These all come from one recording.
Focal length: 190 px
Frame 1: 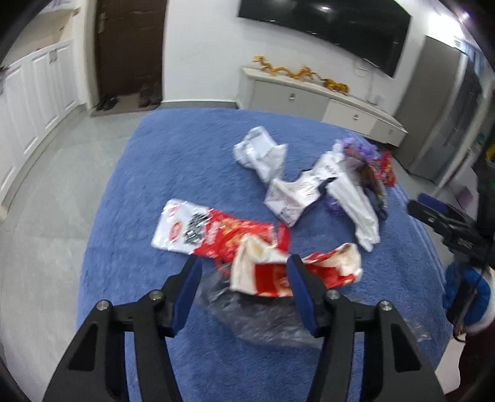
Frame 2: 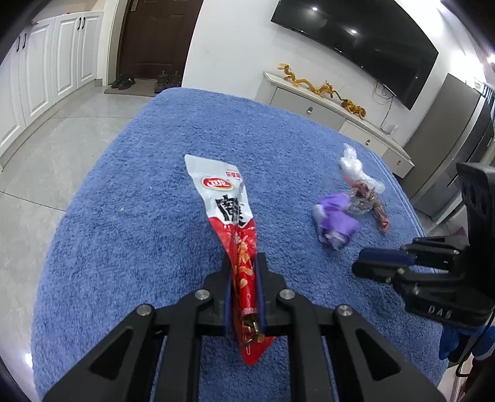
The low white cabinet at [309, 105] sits 1.089 metres from the camera.
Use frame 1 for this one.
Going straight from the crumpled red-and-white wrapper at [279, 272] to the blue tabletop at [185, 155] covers 0.226 metres.
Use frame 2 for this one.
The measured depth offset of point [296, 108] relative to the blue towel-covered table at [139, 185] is 0.958 metres.
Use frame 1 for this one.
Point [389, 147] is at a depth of 1.696 metres.
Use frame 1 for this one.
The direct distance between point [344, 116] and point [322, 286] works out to 1.631 metres.
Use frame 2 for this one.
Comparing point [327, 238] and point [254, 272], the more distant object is point [327, 238].
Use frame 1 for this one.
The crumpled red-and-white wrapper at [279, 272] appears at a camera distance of 0.151 metres.
